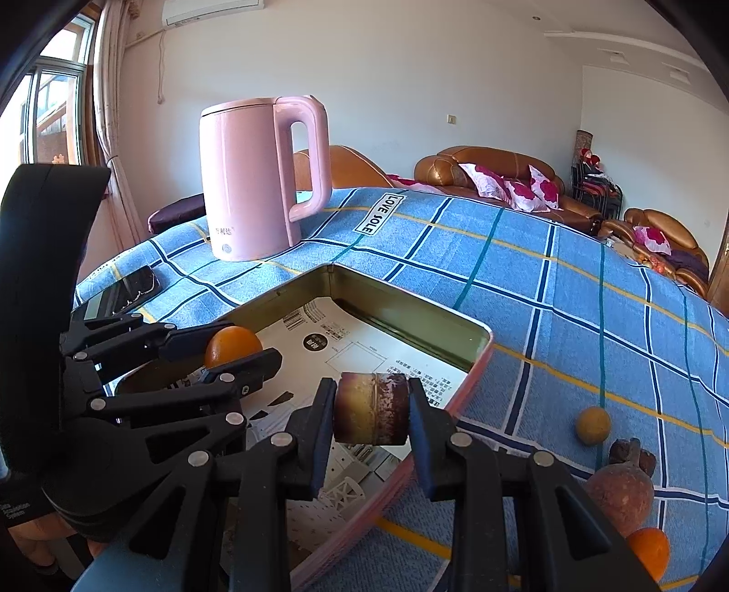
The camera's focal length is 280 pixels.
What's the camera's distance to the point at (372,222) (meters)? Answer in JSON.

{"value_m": 0.373}

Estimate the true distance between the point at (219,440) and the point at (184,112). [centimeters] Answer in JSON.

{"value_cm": 237.2}

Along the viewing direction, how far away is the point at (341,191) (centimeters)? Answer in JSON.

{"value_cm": 43.9}

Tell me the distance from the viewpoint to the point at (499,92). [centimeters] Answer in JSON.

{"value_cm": 201.3}

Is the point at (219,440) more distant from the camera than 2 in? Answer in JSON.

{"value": true}

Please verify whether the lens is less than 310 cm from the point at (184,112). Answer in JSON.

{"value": true}

